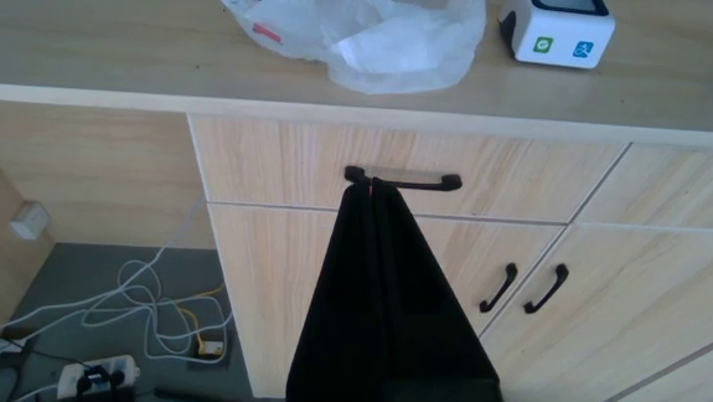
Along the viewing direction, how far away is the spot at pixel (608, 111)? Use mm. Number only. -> 426
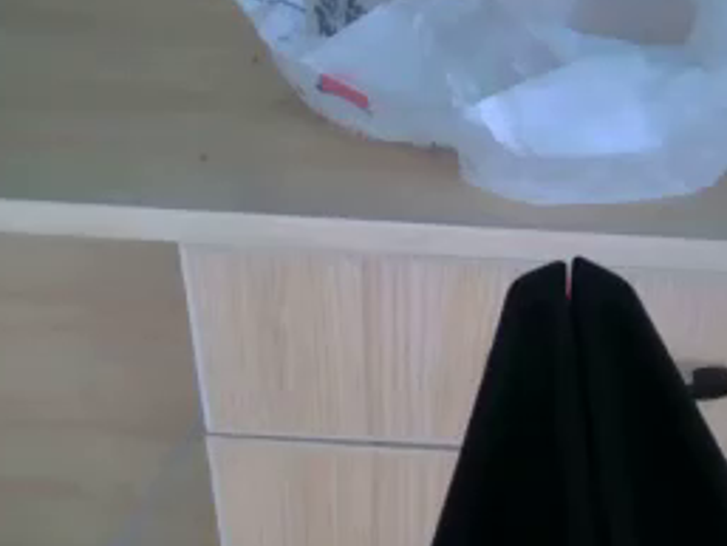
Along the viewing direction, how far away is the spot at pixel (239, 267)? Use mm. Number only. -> 472
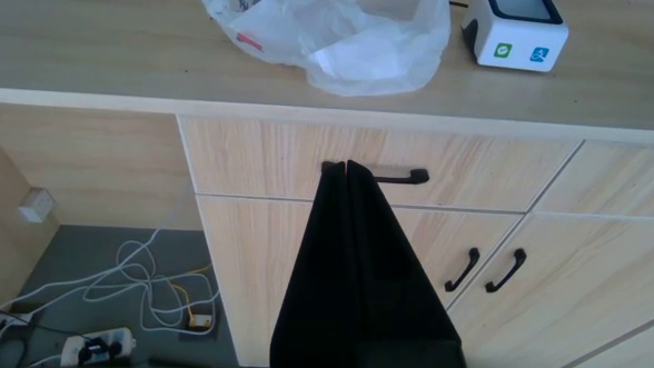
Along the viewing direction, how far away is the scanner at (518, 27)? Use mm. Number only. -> 431
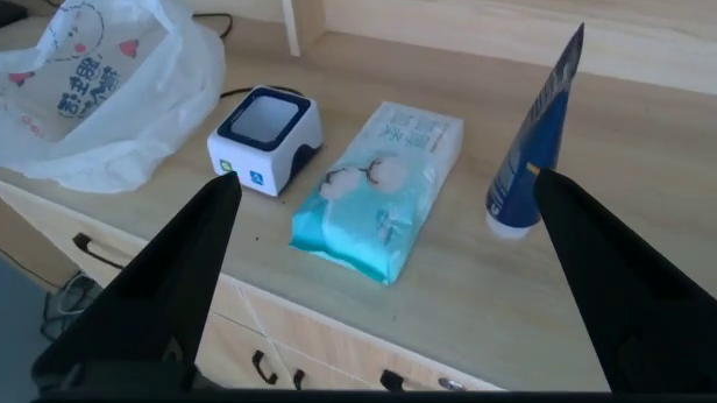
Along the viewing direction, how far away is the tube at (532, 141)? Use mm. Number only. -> 292
